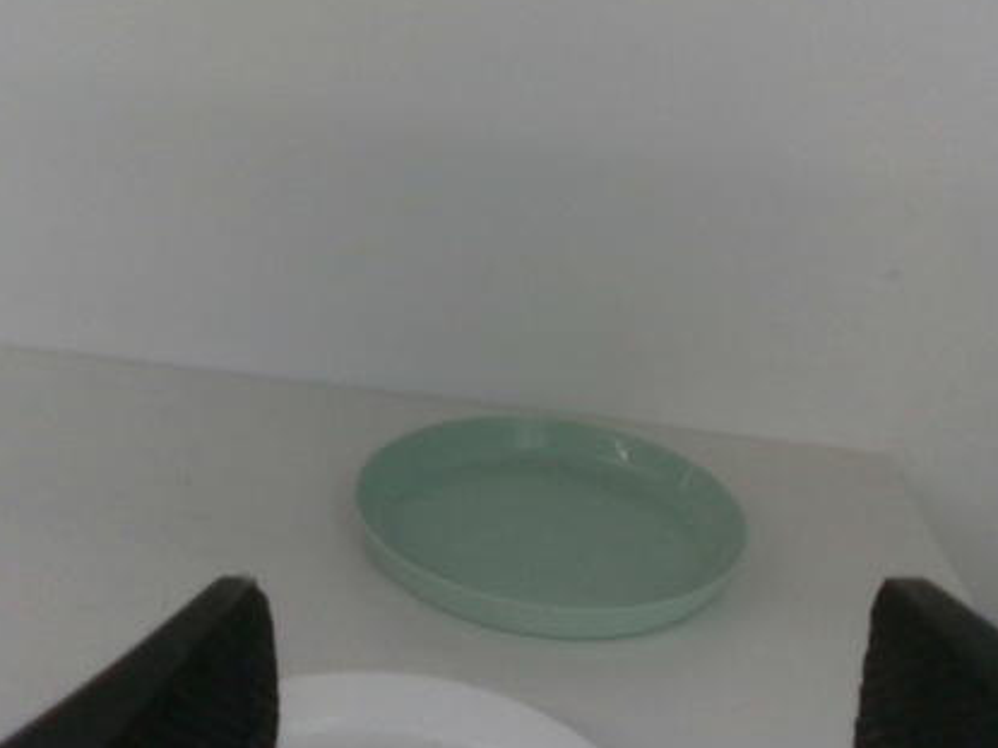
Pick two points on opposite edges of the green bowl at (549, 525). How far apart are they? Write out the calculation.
Real size ≈ 18.0 cm
Edge pixels: (360, 500), (739, 554)
Size in the image = √((739 - 360)² + (554 - 500)²) = 383 px
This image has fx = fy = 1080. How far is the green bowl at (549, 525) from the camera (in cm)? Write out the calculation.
Depth = focal length · real size / size in the image = 1080 · 18.0 / 383 = 50.8 cm
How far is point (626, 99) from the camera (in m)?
0.590
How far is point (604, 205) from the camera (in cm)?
61.2
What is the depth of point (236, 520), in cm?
51.4
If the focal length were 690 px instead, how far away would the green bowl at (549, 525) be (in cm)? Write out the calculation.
Depth = focal length · real size / size in the image = 690 · 18.0 / 383 = 32.4 cm
